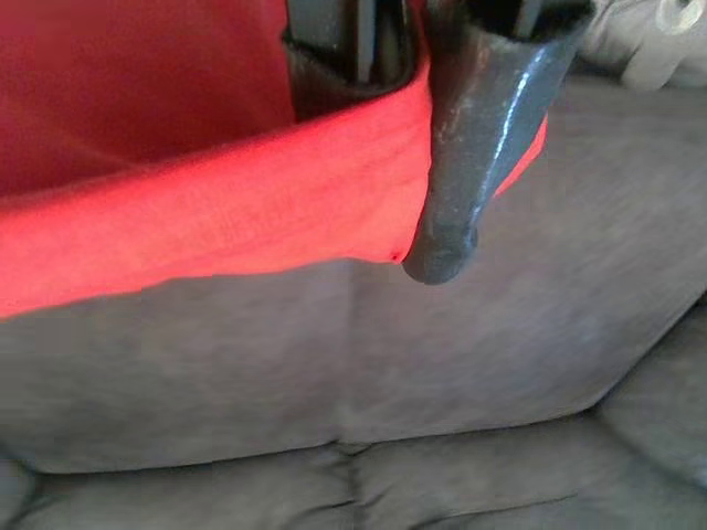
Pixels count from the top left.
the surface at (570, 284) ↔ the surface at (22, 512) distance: 79.0 centimeters
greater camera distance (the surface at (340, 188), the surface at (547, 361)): the surface at (547, 361)
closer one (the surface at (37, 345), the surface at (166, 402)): the surface at (37, 345)
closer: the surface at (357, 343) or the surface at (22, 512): the surface at (357, 343)
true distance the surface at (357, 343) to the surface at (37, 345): 32.8 centimeters
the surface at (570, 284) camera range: 49.0 centimeters
